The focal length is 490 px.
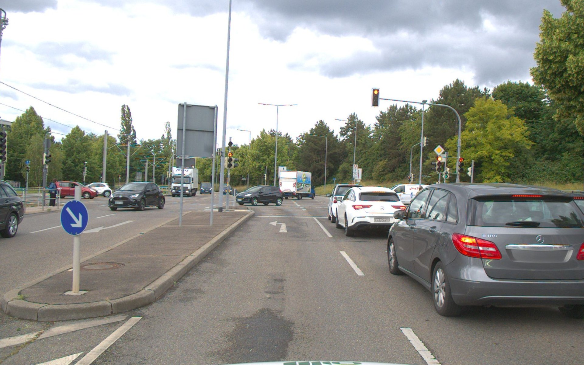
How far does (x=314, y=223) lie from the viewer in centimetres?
1916

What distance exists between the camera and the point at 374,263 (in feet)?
31.3

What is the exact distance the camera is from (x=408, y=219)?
7902 mm

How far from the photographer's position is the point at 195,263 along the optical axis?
8785mm

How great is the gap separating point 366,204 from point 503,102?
73028 millimetres

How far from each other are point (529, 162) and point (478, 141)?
7.83 m

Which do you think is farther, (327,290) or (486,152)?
(486,152)

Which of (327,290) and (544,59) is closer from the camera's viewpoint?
(327,290)

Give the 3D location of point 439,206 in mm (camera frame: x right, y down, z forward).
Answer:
(1898, 342, 6552)

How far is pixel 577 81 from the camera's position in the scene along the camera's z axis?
594 inches

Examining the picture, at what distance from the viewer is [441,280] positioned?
19.6 feet

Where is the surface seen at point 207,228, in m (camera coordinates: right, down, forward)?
(-2.67, 1.40, 14.63)

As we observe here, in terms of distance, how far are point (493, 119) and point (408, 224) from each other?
64.0m

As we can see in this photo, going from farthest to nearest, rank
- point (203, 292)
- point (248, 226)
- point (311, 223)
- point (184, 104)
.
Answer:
point (311, 223)
point (248, 226)
point (184, 104)
point (203, 292)

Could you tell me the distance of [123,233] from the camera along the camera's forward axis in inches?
569

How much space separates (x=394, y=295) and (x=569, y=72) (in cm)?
1191

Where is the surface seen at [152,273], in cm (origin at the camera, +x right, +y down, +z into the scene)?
(-217, 135, 739)

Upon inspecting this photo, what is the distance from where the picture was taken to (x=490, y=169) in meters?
65.5

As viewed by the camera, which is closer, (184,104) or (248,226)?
(184,104)

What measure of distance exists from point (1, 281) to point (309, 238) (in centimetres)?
805

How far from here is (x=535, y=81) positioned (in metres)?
16.1

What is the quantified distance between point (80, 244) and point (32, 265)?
3.05 meters

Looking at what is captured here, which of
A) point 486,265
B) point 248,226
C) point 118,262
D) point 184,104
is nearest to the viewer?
point 486,265
